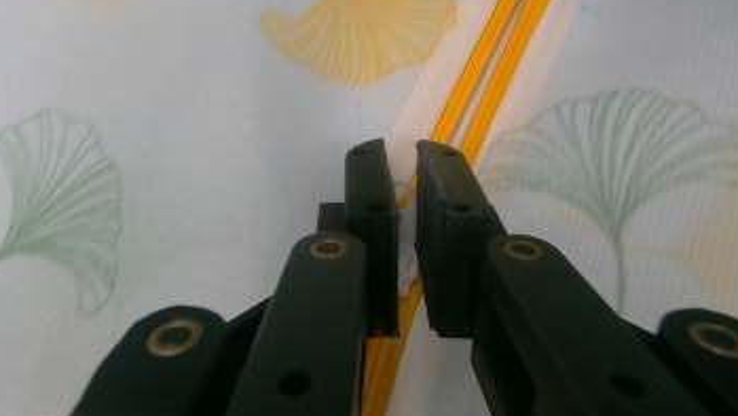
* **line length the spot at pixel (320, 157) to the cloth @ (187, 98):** 4.0 centimeters
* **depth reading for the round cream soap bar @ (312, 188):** not in the image
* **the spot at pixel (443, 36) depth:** 12.3 centimeters
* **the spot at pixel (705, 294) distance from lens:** 10.7 centimeters
